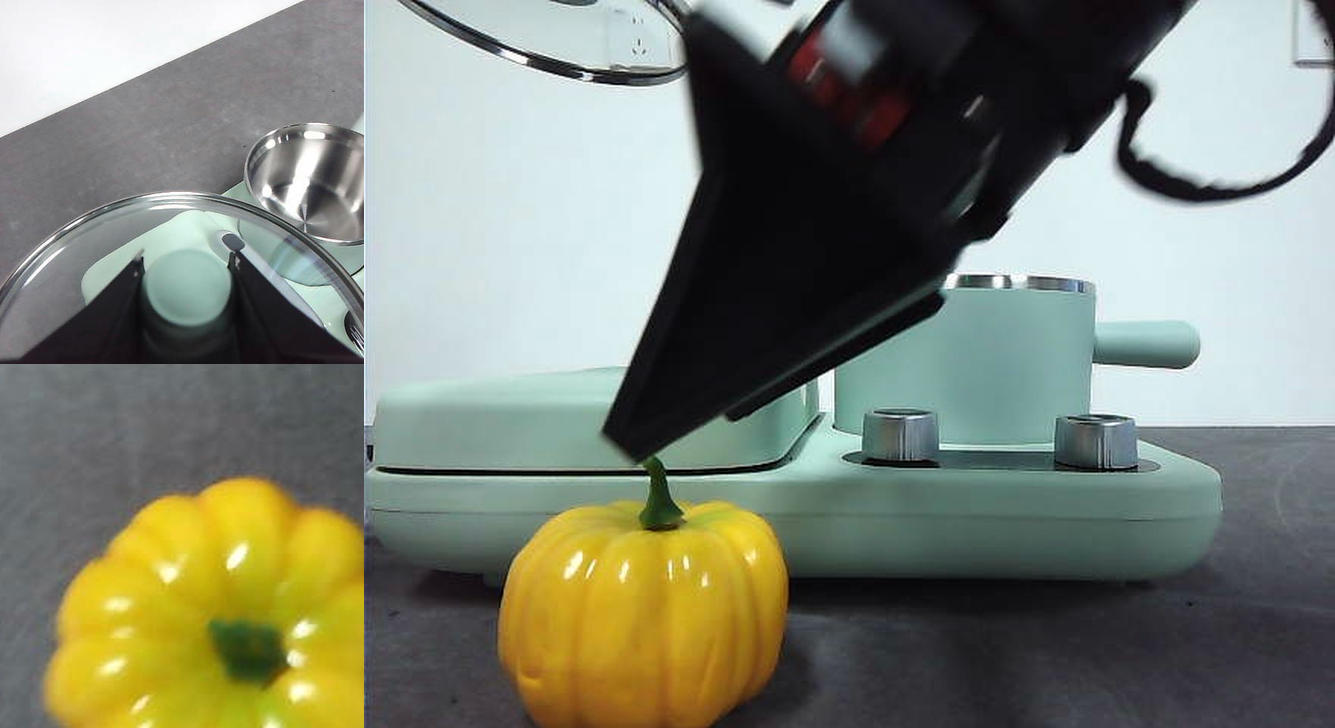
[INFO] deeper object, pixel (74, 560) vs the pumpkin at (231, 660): Pixel (74, 560)
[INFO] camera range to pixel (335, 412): 0.232m
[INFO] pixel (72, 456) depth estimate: 0.227m
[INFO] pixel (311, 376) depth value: 0.236m
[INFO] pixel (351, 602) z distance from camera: 0.164m
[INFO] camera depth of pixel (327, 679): 0.159m
